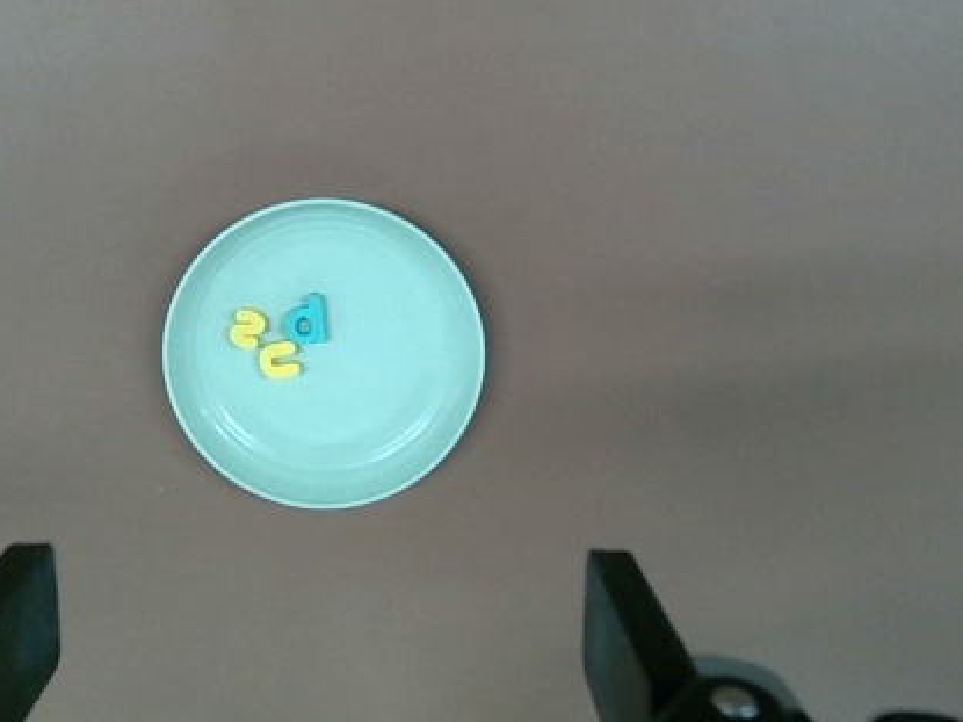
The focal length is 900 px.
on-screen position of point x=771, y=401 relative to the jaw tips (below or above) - above
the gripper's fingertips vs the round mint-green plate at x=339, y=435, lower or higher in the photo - lower
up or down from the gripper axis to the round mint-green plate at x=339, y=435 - down
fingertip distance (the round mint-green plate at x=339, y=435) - 42.7 centimeters
